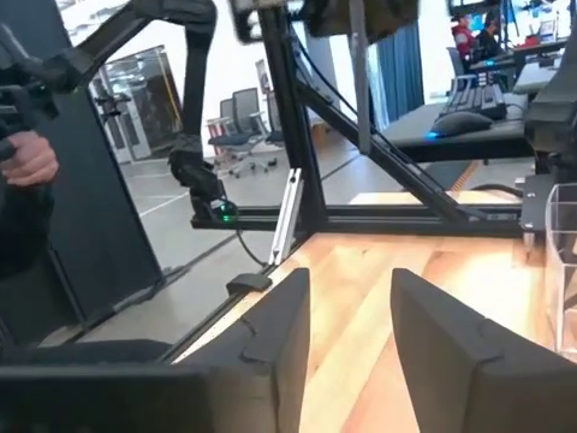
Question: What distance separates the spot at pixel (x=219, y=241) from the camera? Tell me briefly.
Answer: 116.1 inches from the camera.

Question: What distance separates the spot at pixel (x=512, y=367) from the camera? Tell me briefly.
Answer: 2.2 inches from the camera.

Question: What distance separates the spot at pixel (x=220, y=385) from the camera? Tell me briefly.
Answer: 1.4 inches from the camera.

